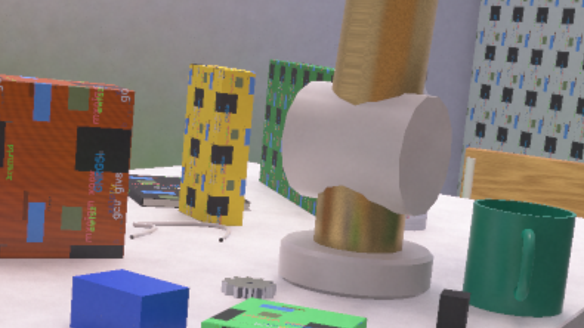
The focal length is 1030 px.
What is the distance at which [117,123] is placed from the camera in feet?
3.034

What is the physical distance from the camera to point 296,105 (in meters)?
0.910

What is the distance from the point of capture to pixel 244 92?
3.757ft

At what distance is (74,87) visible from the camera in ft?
2.973

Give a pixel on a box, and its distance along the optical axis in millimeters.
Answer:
(216, 144), 1139 millimeters

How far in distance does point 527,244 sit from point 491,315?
0.241 feet

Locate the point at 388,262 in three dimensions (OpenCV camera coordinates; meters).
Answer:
(0.081, 0.083, 0.869)

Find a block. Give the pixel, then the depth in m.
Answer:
(453, 311), 0.785 m

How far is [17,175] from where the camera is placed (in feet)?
2.942

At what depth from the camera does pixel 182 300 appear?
27.70 inches

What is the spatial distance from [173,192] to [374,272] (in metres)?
0.483

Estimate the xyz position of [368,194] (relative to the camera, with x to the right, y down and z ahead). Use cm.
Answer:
(6.5, 2.6, 88.1)

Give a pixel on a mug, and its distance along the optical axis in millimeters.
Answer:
[518, 257], 853 millimeters

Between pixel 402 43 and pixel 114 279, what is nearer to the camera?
pixel 114 279

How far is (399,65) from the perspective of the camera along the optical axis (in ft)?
2.896

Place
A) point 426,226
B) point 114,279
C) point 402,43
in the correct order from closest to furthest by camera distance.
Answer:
point 114,279
point 402,43
point 426,226

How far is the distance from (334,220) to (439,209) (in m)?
0.591

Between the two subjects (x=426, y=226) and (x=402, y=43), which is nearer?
(x=402, y=43)

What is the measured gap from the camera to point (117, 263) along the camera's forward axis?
92.2 centimetres

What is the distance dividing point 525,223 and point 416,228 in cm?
40.5
